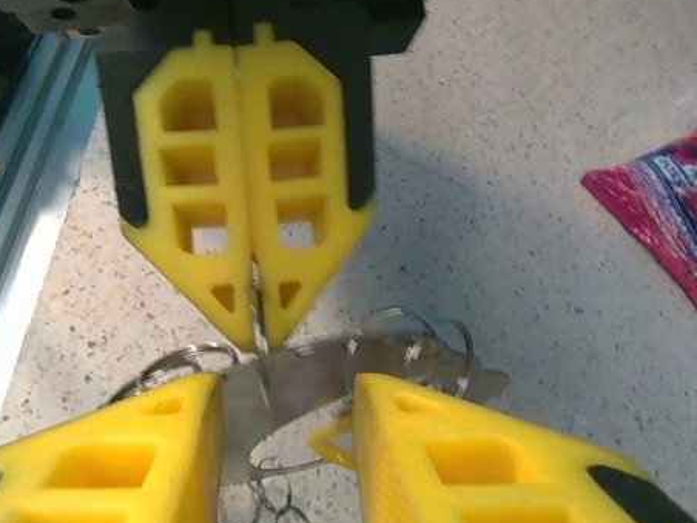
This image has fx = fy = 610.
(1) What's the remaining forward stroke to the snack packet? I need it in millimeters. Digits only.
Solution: 265
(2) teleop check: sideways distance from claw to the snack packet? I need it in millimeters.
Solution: right: 258
